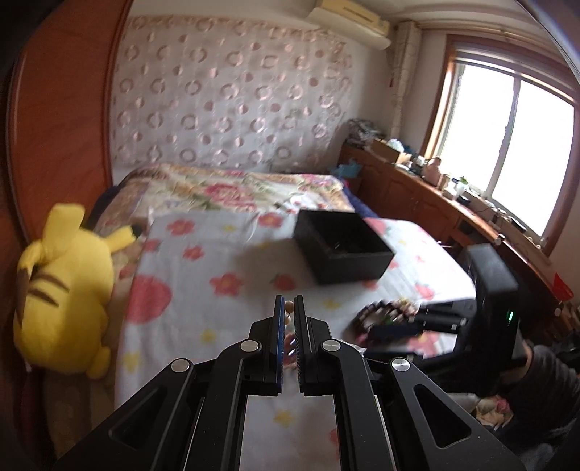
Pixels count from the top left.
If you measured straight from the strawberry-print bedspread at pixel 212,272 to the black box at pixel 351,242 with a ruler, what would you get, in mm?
261 millimetres
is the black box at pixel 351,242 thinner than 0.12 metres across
nope
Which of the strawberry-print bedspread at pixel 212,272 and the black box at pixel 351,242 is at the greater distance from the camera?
the black box
